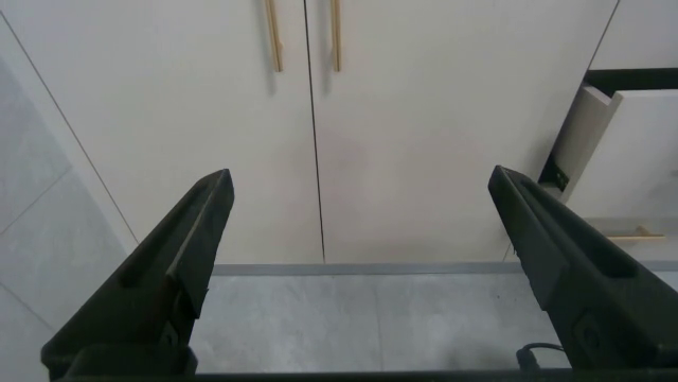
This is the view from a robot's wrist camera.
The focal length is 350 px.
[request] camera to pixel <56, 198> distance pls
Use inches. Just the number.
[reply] 23.0
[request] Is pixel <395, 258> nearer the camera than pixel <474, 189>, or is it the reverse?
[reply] pixel <474, 189>
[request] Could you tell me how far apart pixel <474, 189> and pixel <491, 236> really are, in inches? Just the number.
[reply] 5.9
